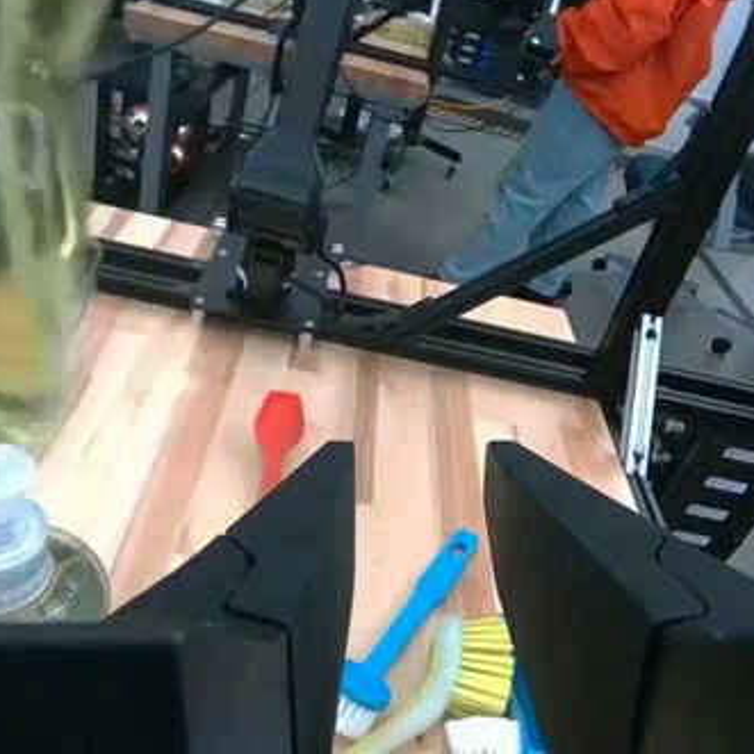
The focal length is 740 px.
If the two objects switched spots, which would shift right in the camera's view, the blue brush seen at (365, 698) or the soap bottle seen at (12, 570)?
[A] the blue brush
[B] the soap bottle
B
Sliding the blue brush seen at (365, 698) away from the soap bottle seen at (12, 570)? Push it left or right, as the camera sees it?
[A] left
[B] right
B
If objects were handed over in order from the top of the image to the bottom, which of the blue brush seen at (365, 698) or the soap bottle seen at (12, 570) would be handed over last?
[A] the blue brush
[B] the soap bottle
A
